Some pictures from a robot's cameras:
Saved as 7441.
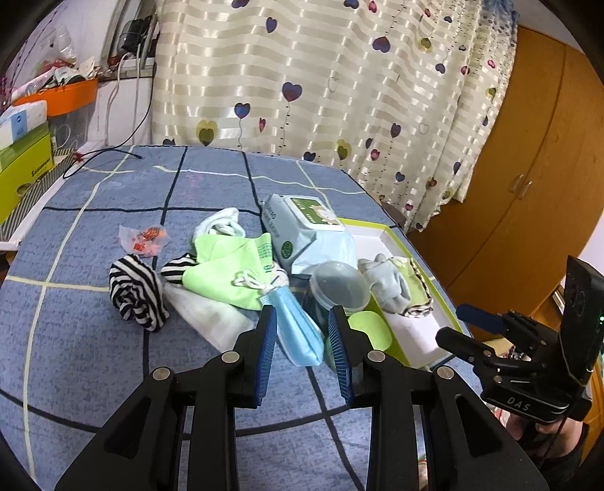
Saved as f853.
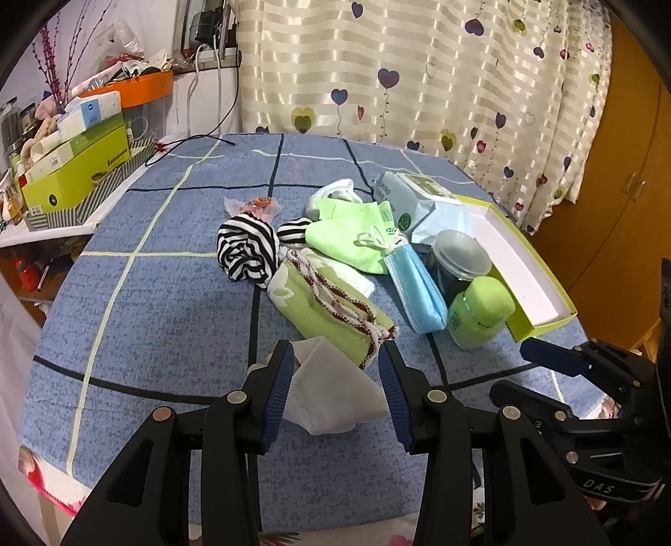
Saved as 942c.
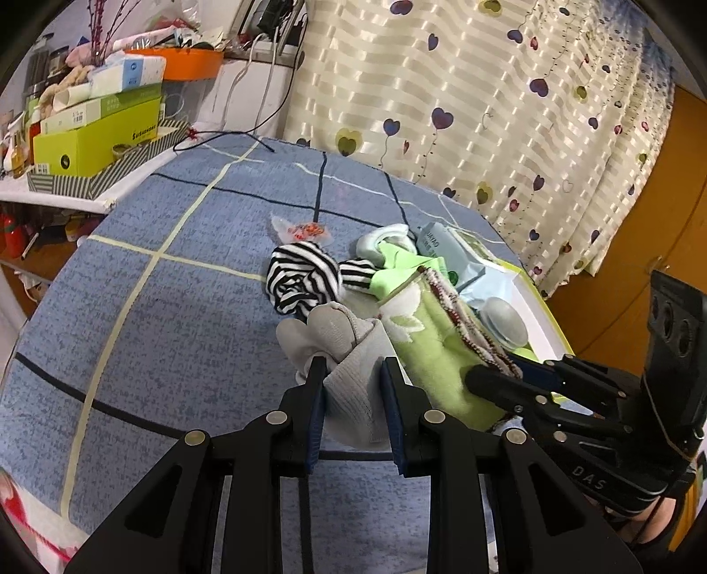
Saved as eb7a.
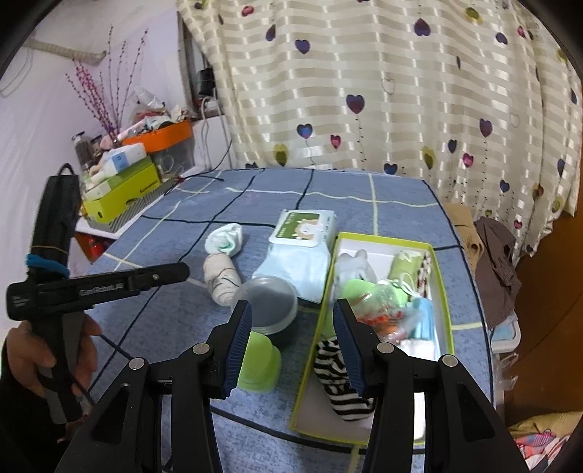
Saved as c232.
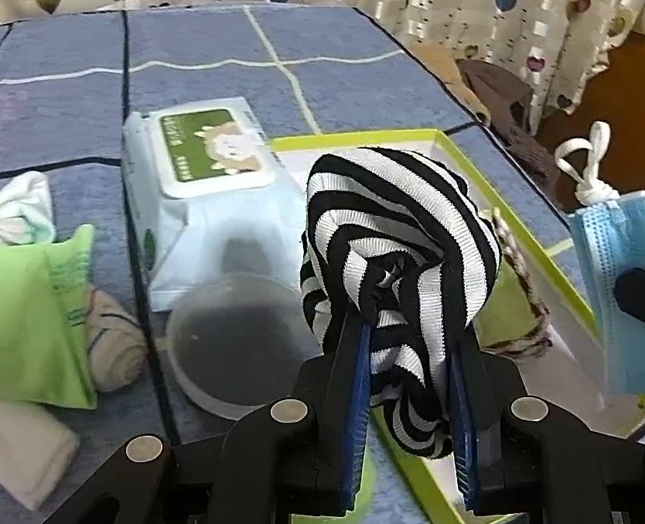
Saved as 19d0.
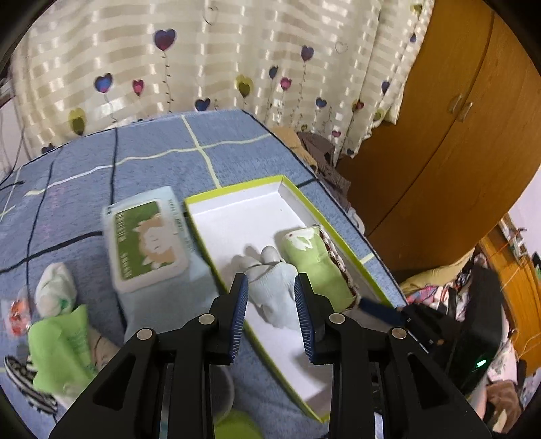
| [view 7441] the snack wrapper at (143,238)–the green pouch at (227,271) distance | 12.8 centimeters |
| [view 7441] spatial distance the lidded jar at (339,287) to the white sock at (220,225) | 15.7 centimeters |
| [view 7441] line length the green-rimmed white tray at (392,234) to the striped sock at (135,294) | 44.6 centimeters |
